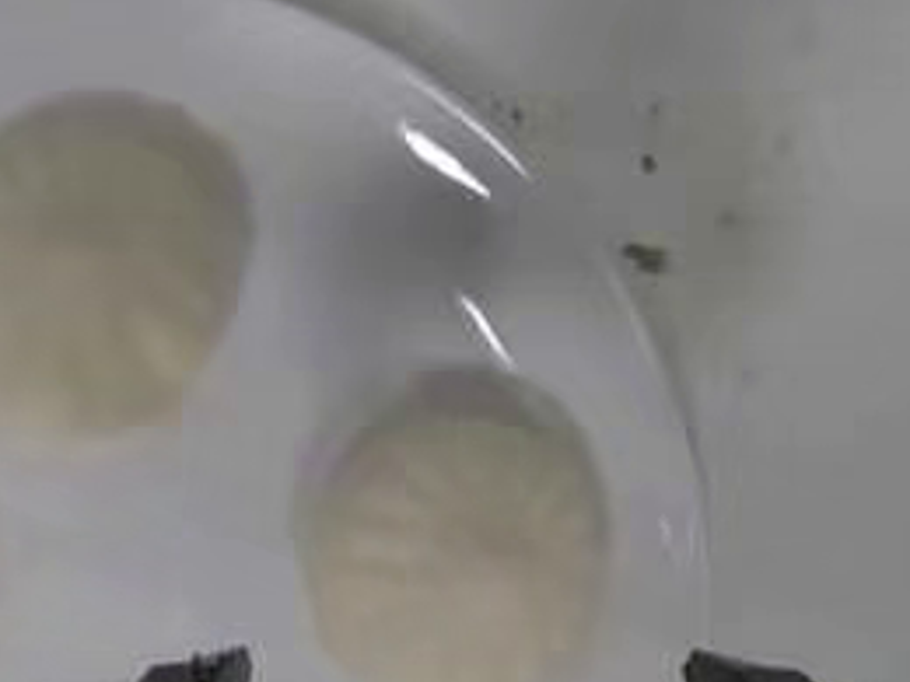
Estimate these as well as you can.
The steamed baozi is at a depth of 32.1 cm.
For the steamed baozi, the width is 9.3 cm.
